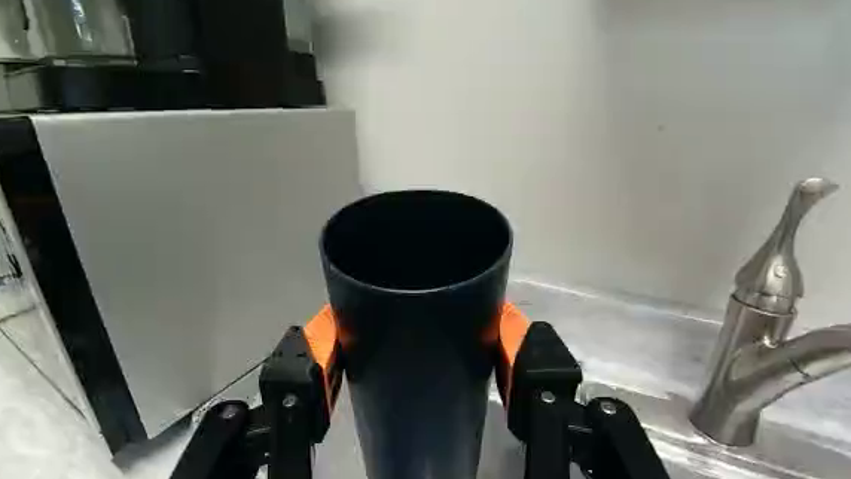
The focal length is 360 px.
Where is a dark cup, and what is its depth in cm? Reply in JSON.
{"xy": [417, 261], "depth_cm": 19.1}
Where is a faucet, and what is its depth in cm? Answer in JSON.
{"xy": [760, 365], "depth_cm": 29.4}
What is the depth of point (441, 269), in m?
0.192
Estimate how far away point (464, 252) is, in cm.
18.3
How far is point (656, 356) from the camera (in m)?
0.444
